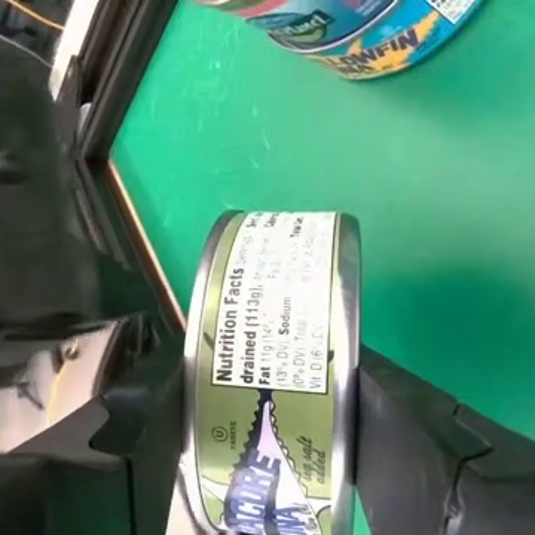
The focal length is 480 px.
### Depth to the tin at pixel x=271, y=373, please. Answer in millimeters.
88 millimeters

